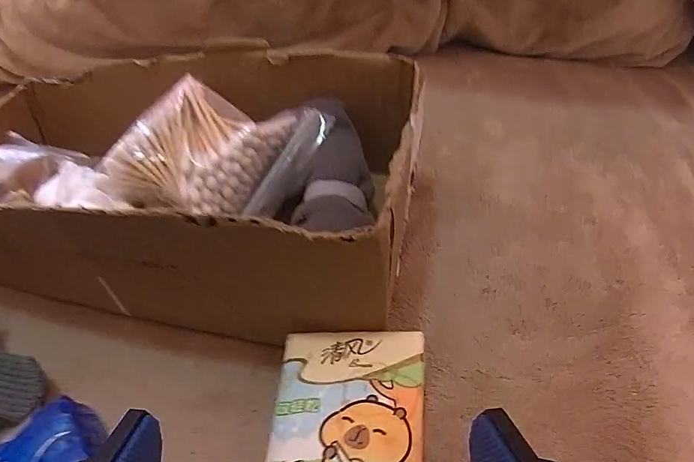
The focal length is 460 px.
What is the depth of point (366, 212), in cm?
18.4
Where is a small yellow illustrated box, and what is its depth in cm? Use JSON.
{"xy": [344, 451], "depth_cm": 12.3}
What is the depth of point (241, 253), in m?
0.13
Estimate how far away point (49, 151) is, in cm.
21.7
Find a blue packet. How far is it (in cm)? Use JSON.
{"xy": [65, 430], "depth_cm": 14.4}
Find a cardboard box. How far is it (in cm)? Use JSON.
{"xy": [240, 278], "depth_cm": 14.4}
